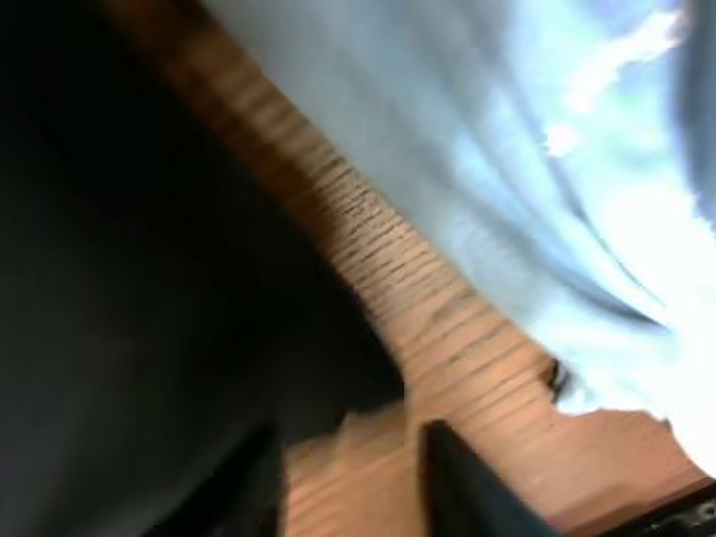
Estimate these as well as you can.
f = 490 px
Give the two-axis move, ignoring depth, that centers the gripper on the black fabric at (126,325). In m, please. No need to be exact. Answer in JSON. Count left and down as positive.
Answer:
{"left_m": 0.05, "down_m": -0.01}
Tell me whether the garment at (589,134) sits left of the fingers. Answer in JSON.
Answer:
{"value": false}
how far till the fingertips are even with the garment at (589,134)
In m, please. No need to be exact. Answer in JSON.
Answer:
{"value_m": 0.03}
